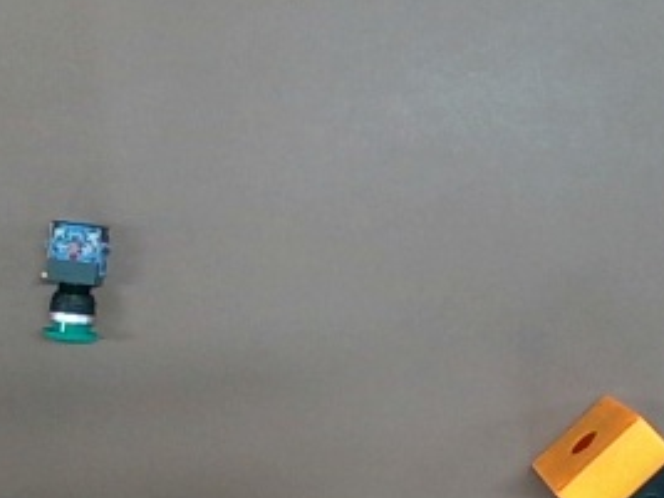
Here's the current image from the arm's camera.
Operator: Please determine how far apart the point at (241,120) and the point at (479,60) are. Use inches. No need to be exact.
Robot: 6 inches.
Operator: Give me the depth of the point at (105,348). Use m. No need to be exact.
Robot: 0.65 meters.
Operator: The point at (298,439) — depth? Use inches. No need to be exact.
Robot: 26 inches.
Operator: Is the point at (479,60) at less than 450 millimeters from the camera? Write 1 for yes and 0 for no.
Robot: 0
